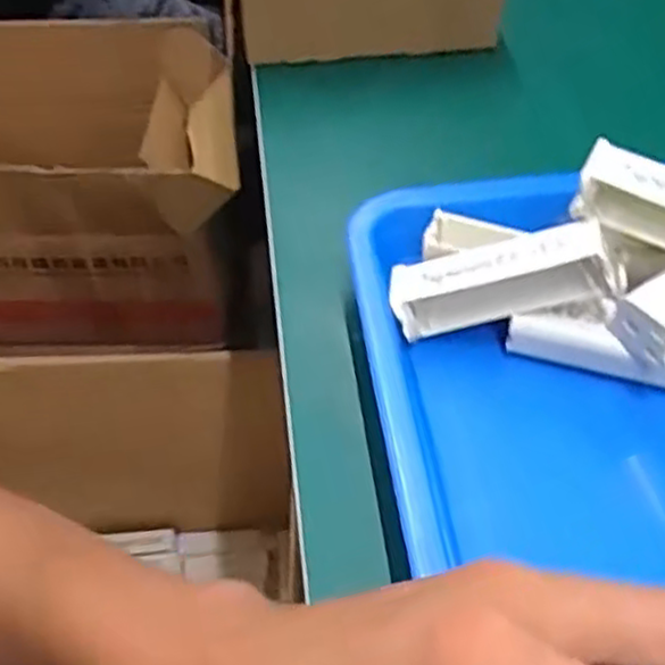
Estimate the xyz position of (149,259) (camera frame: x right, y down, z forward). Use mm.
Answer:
(-182, -73, 830)

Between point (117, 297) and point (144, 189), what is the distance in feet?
0.62

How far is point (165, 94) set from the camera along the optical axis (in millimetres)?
785

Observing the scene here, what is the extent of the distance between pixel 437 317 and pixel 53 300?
59.0 centimetres

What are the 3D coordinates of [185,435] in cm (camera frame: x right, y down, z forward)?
(-14.5, 10.2, 83.4)

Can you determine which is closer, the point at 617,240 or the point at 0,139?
the point at 617,240

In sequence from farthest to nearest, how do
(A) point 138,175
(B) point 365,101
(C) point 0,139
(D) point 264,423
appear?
(C) point 0,139 > (D) point 264,423 > (A) point 138,175 > (B) point 365,101

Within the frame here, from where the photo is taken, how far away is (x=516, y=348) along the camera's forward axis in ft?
1.29

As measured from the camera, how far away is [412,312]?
0.39 meters

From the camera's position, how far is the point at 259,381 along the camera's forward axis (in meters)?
0.80

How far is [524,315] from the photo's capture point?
385mm

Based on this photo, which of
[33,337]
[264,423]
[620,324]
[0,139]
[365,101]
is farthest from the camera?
[0,139]

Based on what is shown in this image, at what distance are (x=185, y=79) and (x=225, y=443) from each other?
1.305 ft

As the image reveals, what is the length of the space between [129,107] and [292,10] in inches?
18.20

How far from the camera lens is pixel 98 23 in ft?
2.84

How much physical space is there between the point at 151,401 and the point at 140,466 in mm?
73

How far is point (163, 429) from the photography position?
83.3cm

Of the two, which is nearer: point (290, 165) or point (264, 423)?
point (290, 165)

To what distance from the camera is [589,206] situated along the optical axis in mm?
376

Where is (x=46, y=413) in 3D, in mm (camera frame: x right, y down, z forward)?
(-284, 79, 839)

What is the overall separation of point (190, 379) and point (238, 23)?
353mm

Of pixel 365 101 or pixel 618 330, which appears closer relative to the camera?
pixel 618 330

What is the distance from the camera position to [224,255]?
32.34 inches
